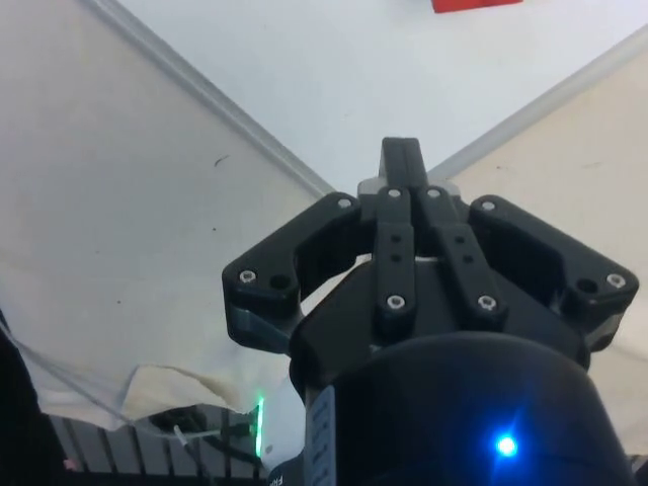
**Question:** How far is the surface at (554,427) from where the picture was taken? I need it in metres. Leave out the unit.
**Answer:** 0.103

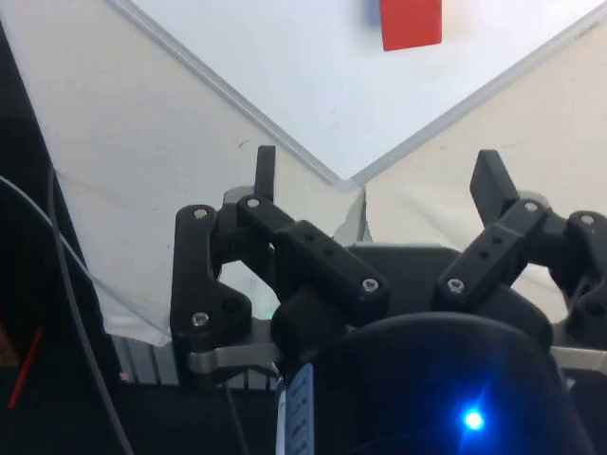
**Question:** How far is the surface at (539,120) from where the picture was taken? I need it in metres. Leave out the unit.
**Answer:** 0.608

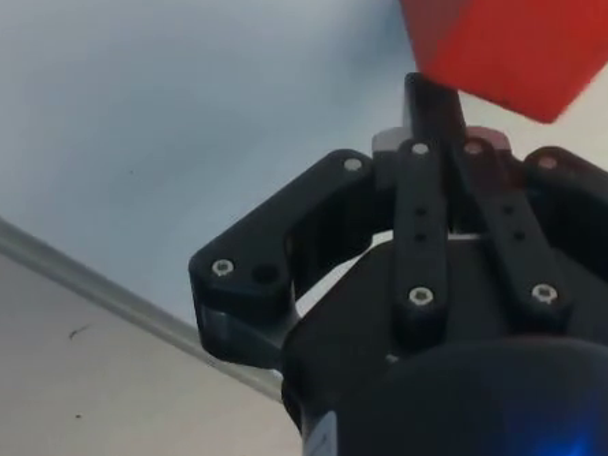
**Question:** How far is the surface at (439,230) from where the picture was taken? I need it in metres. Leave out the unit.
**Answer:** 0.150

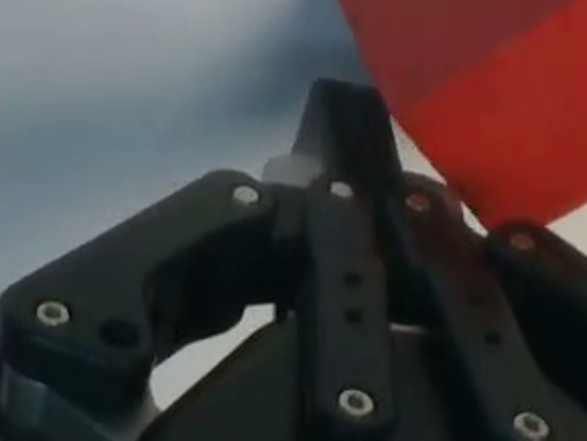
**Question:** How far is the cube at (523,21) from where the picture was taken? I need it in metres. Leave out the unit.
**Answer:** 0.200

